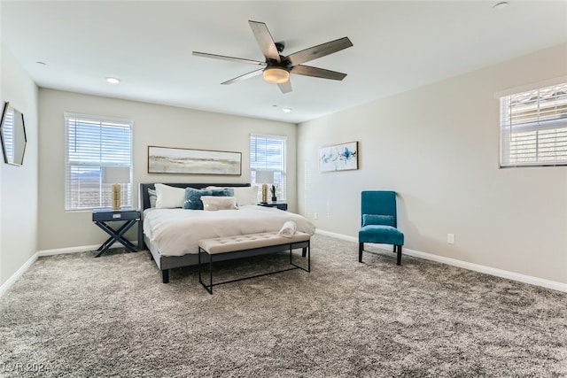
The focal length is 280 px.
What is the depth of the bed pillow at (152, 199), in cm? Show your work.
Opposite edges: (151, 188), (153, 207)
True size: about 33.9 cm
Size in pixels = sqrt((153 - 151)^2 + (207 - 188)^2) = 19 px
Depth = focal length * true size / size in pixels = 280 * 33.9 / 19 = 499.6 cm
